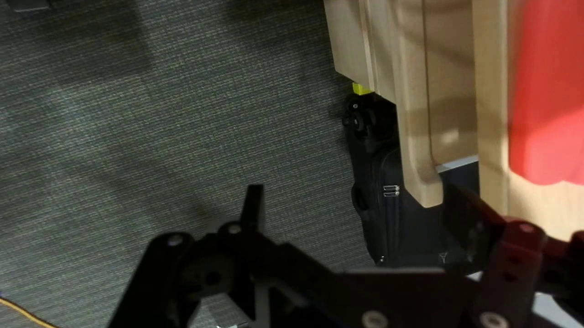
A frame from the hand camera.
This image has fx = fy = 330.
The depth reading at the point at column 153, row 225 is 104.7 centimeters.
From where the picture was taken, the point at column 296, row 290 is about 8.1 centimeters away.
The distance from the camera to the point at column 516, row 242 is 10.9 centimeters.
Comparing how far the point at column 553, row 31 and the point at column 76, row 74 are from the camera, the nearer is the point at column 553, row 31.
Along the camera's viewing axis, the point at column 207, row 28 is 85.2 centimeters out.
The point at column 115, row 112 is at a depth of 89.7 centimeters.
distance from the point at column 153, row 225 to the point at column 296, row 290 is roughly 107.3 centimeters
